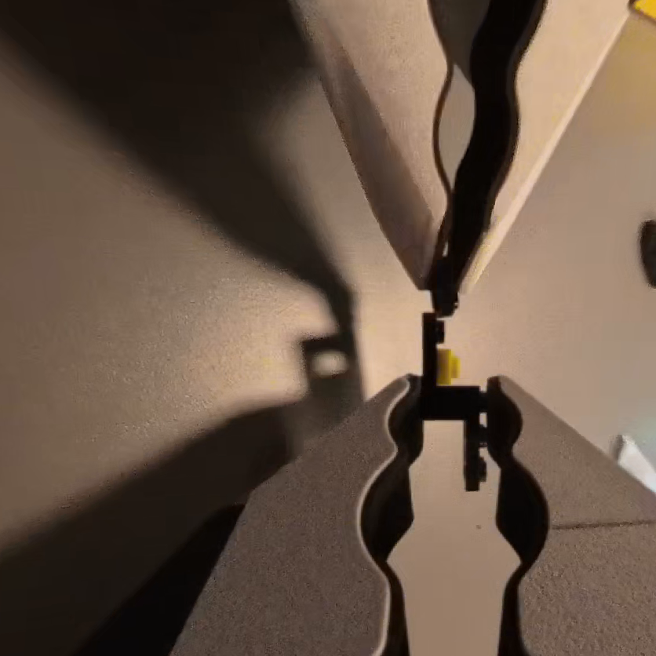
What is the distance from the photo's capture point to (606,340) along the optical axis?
0.249m

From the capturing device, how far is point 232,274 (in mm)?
139

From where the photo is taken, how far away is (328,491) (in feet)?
0.321

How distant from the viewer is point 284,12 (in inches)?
6.33

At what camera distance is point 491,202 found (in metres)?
0.133

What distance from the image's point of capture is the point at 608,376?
0.809 feet

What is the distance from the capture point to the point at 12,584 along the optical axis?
10.3cm

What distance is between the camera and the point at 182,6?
0.144 metres

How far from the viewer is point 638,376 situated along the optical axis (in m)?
0.266
